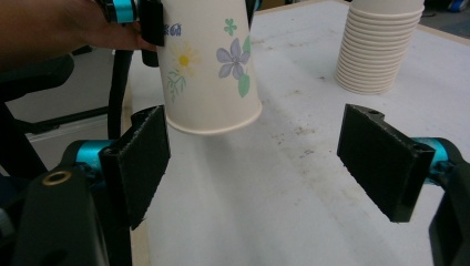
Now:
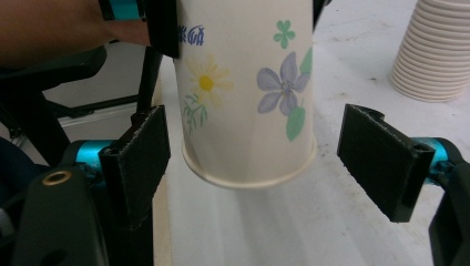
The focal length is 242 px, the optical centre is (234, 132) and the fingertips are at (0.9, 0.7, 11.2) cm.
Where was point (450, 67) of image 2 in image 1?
[378, 64]
